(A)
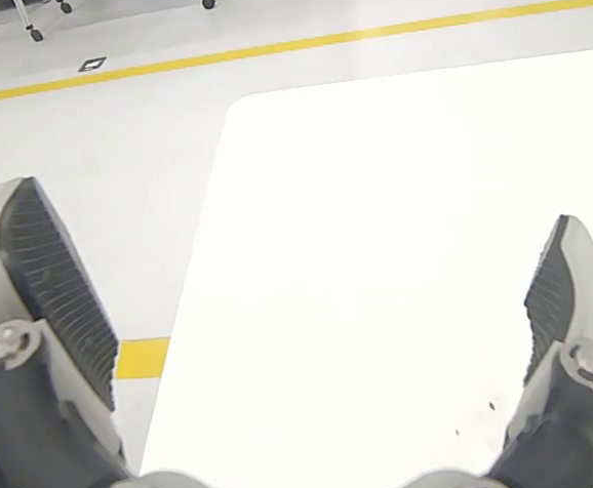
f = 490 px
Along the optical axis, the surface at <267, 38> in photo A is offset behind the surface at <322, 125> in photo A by 1673 mm.
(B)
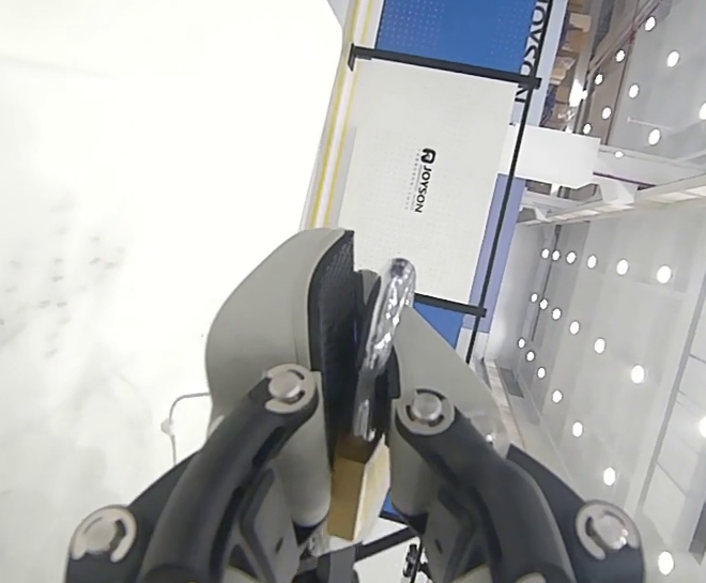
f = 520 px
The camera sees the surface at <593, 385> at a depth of 6949 mm.
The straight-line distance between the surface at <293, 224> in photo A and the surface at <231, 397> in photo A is 142 mm.
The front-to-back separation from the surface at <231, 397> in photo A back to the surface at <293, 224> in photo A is 78 mm.
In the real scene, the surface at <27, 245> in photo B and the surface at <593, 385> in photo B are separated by 7661 mm, point to point.
